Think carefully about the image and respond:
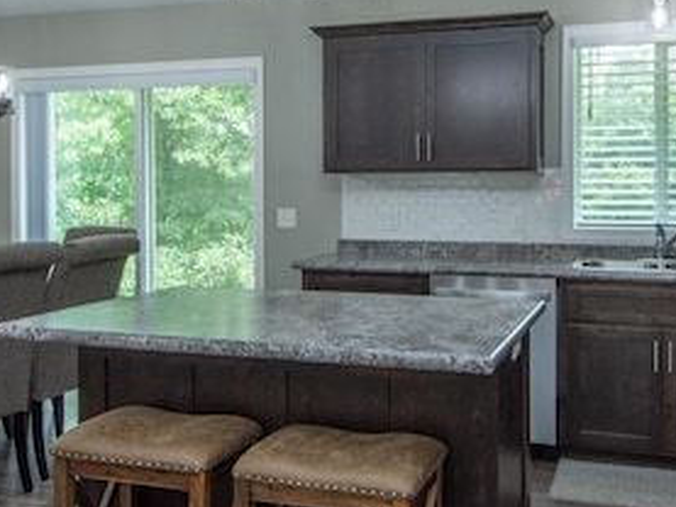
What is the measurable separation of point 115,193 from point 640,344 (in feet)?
11.3

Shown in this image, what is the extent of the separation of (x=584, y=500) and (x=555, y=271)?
1022 mm

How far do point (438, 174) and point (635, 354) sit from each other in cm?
145

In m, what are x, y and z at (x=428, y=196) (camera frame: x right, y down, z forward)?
(0.51, -0.33, 4.53)

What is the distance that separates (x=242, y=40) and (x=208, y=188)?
0.97 metres

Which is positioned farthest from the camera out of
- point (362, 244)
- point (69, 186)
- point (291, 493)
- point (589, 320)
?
point (69, 186)

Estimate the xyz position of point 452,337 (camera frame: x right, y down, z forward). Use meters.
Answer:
(0.28, 0.20, 1.99)

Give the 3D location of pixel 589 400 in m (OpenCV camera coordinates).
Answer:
(1.16, 0.67, 3.74)

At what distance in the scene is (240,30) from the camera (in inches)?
193

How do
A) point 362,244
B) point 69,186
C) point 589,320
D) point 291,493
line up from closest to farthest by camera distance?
point 291,493, point 589,320, point 362,244, point 69,186

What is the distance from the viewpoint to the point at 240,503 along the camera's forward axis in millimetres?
1971

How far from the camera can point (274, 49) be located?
15.8 ft

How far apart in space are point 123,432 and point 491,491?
3.10 ft

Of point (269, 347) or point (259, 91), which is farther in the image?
point (259, 91)

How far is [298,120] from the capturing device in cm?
481

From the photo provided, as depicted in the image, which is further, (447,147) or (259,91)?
(259,91)

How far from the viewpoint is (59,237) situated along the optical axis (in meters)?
5.61

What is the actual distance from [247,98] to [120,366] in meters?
2.82

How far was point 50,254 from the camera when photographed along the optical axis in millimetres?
3342

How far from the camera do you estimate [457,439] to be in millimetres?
2130

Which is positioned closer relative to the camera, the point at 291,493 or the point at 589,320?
the point at 291,493

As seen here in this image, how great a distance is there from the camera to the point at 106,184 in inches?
214

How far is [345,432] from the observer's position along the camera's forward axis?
213 cm
